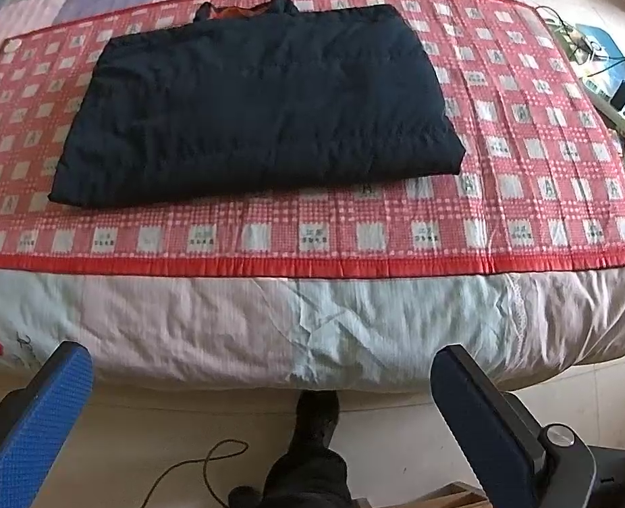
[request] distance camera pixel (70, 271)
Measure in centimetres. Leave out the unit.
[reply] 58.1
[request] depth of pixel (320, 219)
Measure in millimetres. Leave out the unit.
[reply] 605
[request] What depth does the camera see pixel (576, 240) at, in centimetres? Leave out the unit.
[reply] 59.5
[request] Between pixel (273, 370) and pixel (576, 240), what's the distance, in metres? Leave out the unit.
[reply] 0.524
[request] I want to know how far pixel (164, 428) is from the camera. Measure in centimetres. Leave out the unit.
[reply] 93.6
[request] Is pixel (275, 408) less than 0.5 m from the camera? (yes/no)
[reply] No
